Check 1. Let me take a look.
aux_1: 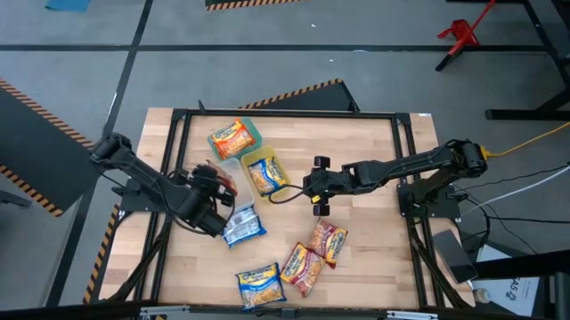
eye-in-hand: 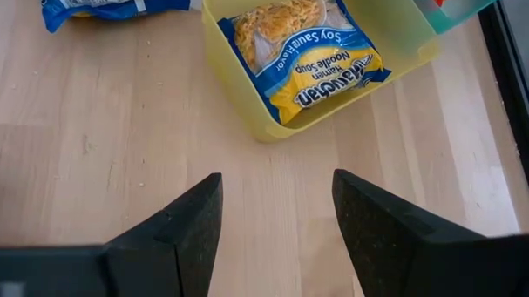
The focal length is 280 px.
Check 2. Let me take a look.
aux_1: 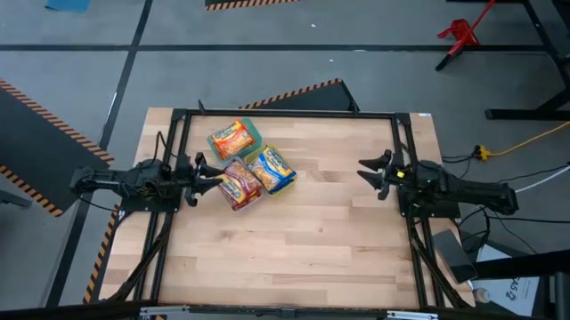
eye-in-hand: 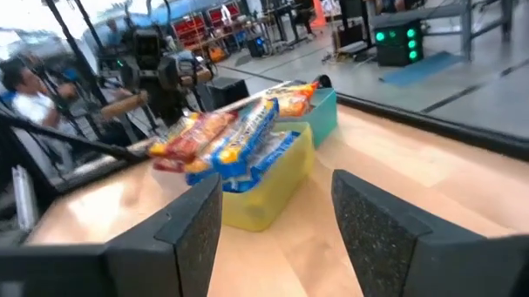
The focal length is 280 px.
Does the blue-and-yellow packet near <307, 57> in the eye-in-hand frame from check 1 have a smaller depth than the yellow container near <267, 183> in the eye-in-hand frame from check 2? yes
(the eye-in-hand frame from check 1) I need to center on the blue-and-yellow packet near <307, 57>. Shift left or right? right
